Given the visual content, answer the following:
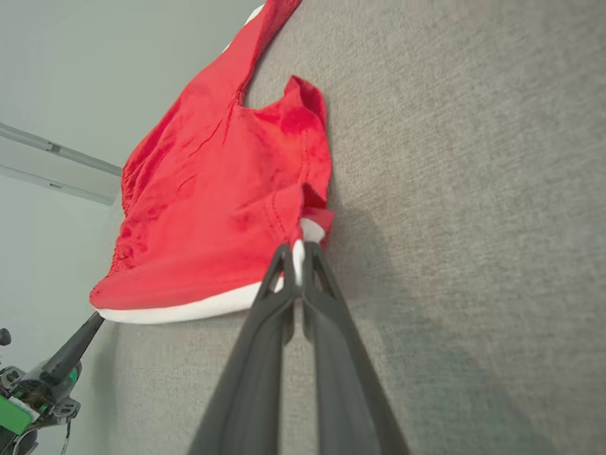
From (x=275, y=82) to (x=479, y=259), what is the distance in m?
0.18

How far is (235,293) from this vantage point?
0.519ft

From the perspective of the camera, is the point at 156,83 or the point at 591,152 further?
the point at 156,83

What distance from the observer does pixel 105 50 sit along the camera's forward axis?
0.63 metres

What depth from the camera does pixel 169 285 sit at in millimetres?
210

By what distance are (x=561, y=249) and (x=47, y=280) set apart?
110.6 cm

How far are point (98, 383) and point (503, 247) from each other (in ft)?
1.54

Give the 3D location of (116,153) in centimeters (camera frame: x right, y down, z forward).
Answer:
(-59.8, -23.9, 96.0)

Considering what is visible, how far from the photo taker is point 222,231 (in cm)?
18.2

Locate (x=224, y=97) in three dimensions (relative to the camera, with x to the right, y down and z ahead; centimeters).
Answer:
(-6.5, -10.8, 25.4)

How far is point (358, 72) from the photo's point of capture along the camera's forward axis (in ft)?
0.51

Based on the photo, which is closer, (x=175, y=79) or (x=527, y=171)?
(x=527, y=171)

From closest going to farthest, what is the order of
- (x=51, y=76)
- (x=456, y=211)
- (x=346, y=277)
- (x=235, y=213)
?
1. (x=456, y=211)
2. (x=346, y=277)
3. (x=235, y=213)
4. (x=51, y=76)

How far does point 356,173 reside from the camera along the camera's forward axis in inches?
5.49

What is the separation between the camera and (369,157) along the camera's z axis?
0.14m

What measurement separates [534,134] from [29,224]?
1.14 m

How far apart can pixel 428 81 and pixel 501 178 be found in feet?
0.17

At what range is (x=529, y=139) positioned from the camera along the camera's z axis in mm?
96

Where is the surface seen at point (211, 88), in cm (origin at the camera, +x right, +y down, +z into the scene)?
(-8.4, -12.8, 28.0)

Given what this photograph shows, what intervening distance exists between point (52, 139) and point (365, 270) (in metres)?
1.12

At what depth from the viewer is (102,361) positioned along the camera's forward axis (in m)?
0.38

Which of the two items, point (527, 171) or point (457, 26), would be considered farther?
point (457, 26)

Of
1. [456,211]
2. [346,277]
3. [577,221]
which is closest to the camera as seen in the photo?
[577,221]
